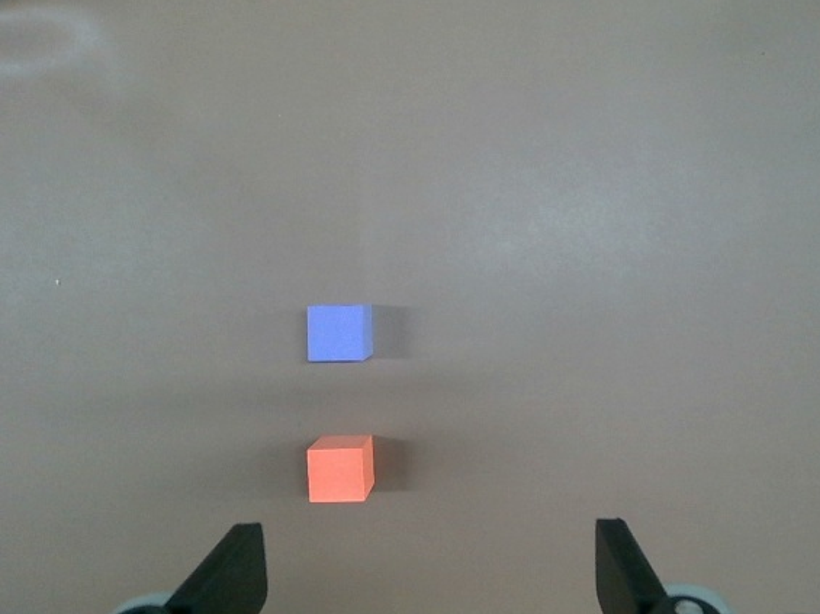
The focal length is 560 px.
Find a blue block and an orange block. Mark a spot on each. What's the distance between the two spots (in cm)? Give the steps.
Blue block: pixel (340, 330), depth: about 60.4 cm
Orange block: pixel (340, 460), depth: about 61.7 cm
Difference in the image plane: about 14.4 cm
Depth difference = 61.7 - 60.4 = 1.3 cm
Straight-line distance = sqrt(difference in the image plane^2 + depth difference^2) = sqrt(14.4^2 + 1.3^2) = 14.5 cm
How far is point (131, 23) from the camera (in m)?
0.646
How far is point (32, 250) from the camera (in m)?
0.670
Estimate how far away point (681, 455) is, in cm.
67.1
